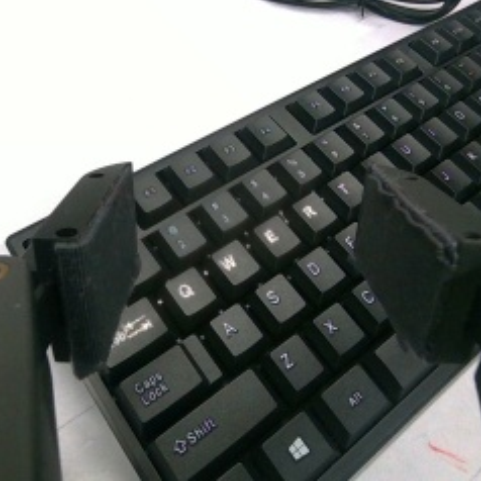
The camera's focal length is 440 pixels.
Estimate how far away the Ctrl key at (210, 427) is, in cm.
12.4
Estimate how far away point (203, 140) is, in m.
0.180
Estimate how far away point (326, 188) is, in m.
0.172
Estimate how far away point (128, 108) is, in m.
0.210
